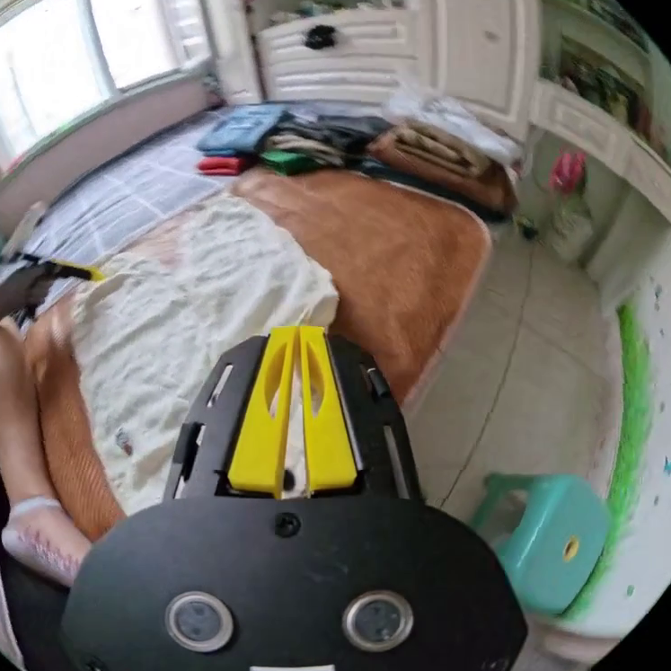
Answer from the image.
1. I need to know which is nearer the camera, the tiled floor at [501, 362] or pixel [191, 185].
pixel [191, 185]
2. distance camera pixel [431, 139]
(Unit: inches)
about 17 in
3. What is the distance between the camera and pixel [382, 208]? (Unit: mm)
about 474 mm
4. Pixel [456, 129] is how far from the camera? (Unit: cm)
about 41 cm
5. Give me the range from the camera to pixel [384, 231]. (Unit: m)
about 0.43 m
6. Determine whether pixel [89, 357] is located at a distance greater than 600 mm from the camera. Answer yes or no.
no
